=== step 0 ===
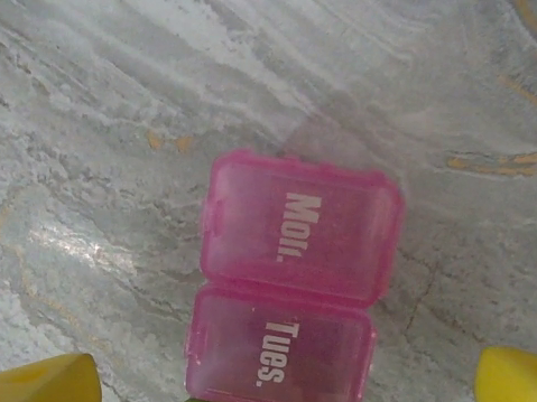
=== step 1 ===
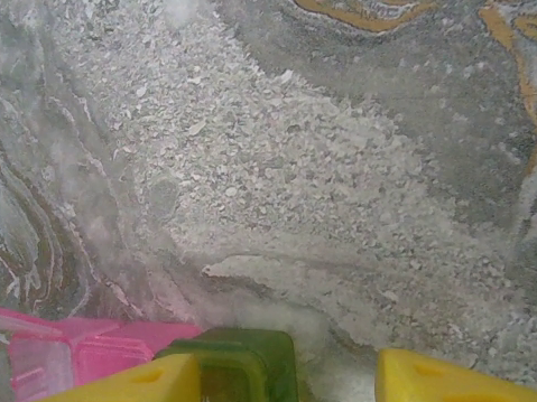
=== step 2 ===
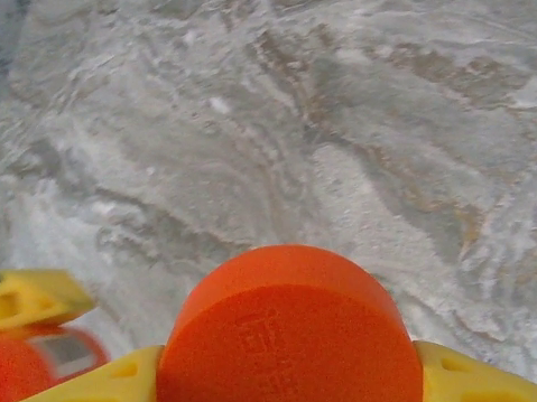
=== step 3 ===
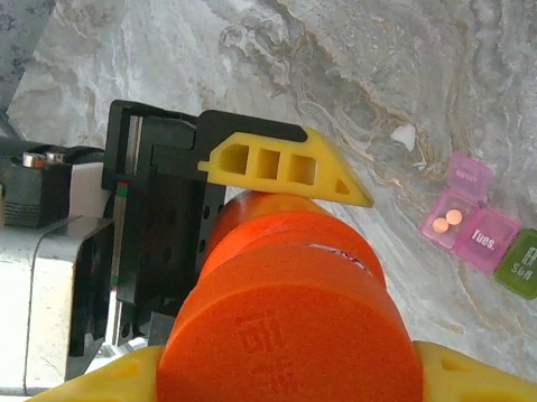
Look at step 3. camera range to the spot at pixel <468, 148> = 12.6 in.
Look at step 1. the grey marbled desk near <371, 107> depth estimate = 3.9 in.
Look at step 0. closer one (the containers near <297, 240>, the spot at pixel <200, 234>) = The containers near <297, 240>.
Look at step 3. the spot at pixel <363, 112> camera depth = 14.4 in.
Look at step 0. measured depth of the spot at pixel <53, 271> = 4.7 in.
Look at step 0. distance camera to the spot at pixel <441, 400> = 4.6 in.
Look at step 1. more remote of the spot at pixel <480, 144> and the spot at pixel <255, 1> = The spot at pixel <255, 1>.
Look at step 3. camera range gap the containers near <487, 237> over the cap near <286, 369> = 8.5 in.
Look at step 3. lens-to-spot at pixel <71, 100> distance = 22.9 in.
